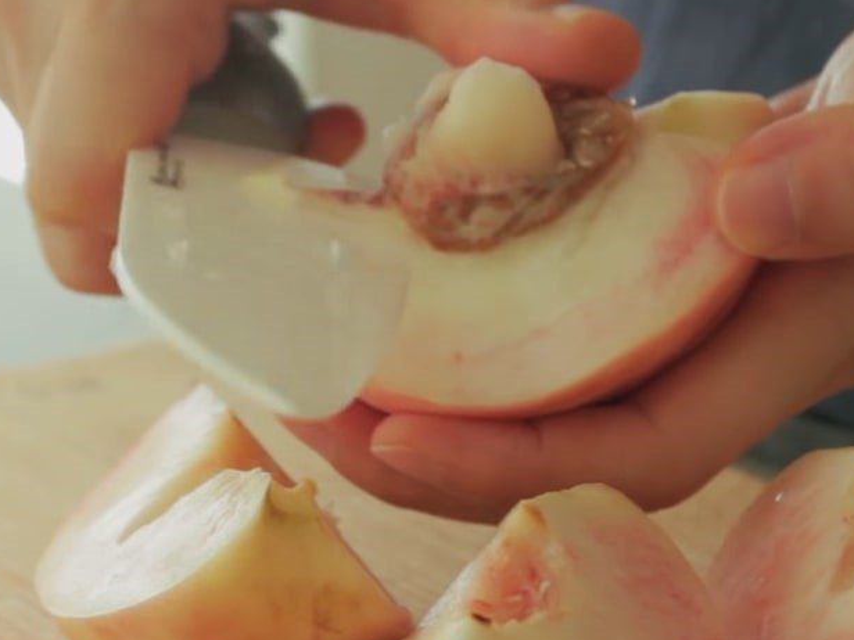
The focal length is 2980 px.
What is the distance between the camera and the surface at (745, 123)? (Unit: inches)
About 18.6 inches
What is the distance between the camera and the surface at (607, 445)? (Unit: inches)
About 18.6 inches
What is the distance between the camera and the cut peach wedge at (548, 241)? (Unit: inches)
About 18.3 inches
